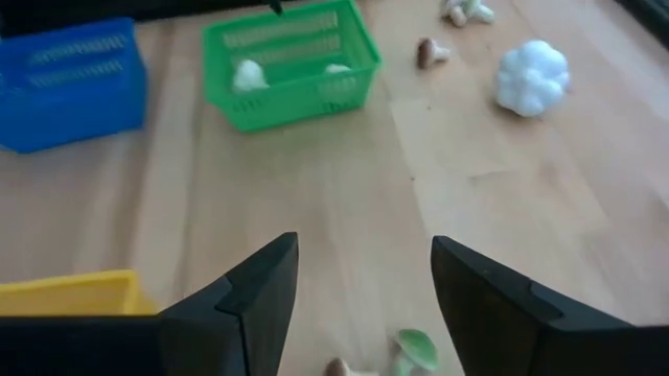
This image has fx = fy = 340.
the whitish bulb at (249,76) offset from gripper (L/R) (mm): left: 94
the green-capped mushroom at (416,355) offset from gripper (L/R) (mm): right: 37
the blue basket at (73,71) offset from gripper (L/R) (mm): left: 302
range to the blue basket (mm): 371
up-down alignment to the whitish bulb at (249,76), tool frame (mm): up: 43
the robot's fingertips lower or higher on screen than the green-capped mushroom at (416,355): higher
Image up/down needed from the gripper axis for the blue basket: up
